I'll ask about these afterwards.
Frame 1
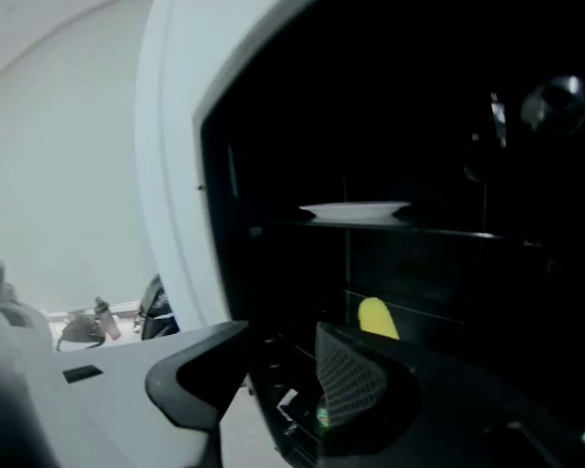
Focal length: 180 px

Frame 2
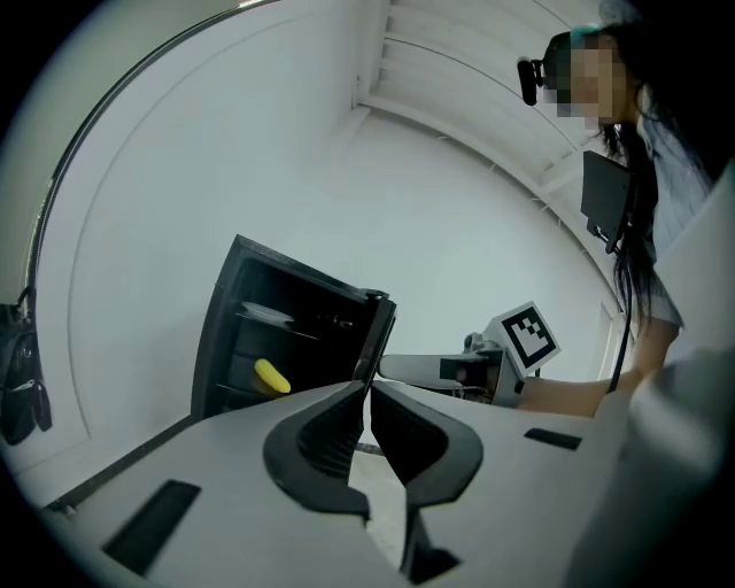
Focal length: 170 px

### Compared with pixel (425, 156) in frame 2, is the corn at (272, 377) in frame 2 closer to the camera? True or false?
true

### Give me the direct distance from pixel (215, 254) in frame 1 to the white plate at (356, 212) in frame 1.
Around 8.2 inches, point to point.

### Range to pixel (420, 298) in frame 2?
45.3 inches.

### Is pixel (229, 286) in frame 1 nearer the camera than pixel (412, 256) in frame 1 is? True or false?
true

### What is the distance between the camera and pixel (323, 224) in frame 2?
42.9 inches, roughly.

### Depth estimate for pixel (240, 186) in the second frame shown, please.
About 23.4 inches from the camera.

